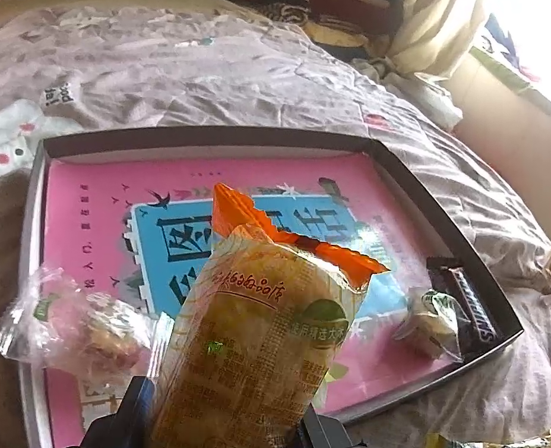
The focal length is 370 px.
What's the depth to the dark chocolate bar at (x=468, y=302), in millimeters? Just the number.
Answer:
231
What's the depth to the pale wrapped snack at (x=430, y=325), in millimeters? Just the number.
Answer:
200
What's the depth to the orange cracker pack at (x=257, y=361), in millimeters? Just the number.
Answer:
82
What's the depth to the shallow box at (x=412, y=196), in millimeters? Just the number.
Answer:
321
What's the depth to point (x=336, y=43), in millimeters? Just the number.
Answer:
1616
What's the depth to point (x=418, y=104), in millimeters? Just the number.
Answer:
1373
